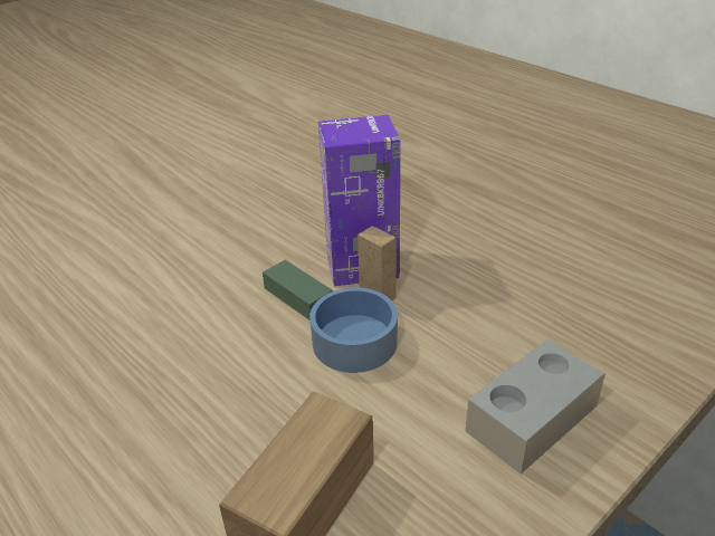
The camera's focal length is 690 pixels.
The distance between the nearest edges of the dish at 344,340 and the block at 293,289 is 1.2 centimeters.
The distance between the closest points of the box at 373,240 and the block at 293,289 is 2.8 centimeters.
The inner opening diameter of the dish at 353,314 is 6.4 centimeters.
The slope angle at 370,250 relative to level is 90°.
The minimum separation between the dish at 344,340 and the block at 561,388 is 9.3 centimeters.
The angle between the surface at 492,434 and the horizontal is 90°.
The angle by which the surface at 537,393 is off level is 0°.
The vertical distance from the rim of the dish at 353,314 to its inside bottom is 2.8 centimeters.
